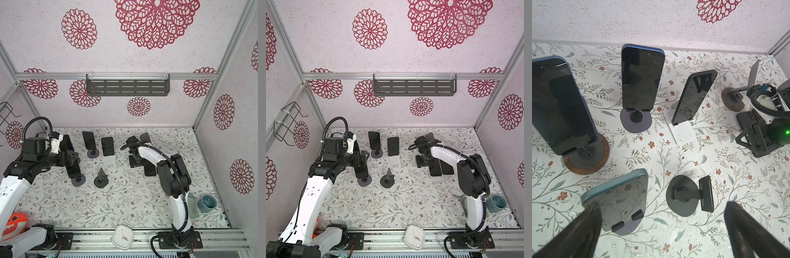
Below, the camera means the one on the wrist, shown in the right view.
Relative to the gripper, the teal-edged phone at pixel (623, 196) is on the left.
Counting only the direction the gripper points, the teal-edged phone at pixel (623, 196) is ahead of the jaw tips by 0.06 m.
